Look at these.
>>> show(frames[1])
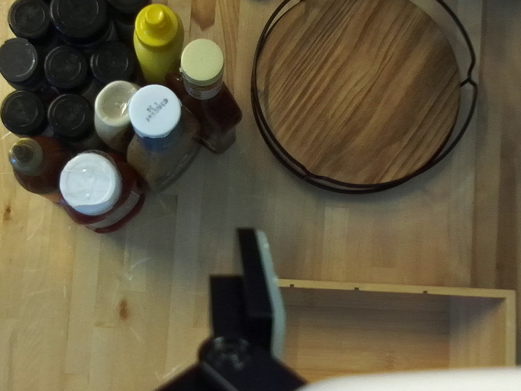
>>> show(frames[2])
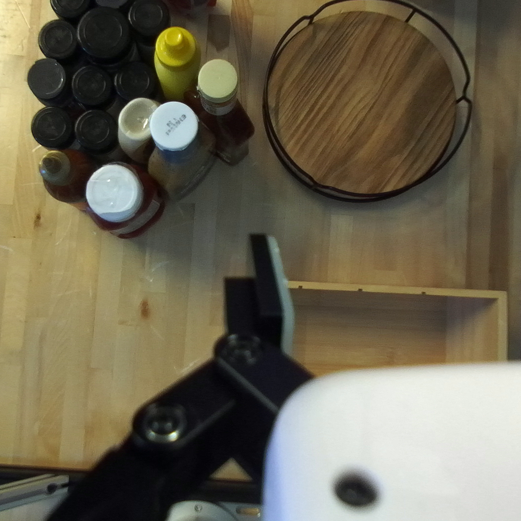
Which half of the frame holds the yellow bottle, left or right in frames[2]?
left
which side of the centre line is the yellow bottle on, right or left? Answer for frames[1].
left
